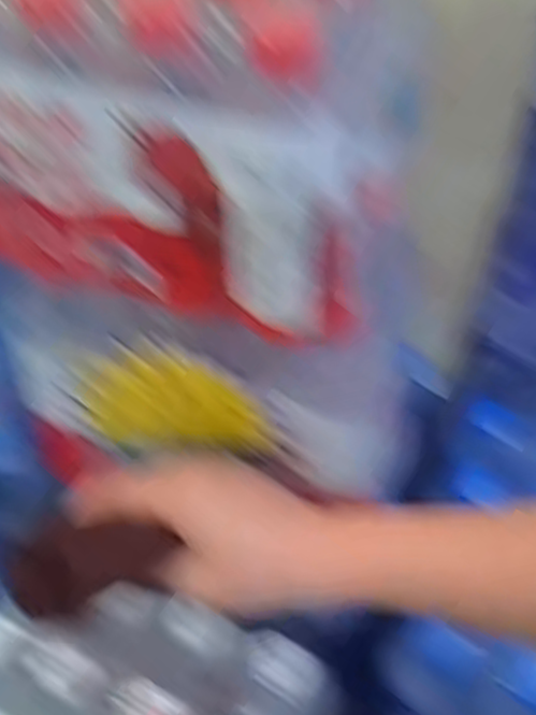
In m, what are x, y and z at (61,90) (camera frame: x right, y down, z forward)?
(-0.097, -0.125, 0.387)

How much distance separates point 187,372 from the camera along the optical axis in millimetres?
518

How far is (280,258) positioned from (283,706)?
313 millimetres

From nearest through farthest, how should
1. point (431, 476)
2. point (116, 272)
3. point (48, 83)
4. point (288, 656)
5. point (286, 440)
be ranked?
point (48, 83) < point (116, 272) < point (286, 440) < point (288, 656) < point (431, 476)

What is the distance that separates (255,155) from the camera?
0.36 meters

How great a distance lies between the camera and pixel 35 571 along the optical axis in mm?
443

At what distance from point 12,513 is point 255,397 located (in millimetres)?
297

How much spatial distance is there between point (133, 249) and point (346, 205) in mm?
117

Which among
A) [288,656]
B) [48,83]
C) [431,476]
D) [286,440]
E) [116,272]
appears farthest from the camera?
[431,476]

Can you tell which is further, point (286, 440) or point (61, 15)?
point (286, 440)

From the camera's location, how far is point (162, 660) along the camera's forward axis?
0.59 meters

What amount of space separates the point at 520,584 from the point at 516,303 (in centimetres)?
34.6

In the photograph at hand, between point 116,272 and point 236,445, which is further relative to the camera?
point 236,445

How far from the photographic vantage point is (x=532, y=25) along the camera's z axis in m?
0.53

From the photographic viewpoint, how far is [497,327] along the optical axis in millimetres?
725

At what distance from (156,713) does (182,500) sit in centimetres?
19.9

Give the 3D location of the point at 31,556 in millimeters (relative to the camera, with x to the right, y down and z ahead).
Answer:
(-122, 102, 444)

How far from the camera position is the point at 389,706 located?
63.4 cm

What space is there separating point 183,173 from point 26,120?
0.09m

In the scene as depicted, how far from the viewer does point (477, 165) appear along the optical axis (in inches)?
24.15

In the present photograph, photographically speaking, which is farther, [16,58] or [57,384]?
[57,384]

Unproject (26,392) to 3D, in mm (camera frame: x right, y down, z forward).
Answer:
(-167, 24, 585)

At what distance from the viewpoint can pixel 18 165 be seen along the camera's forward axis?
436mm
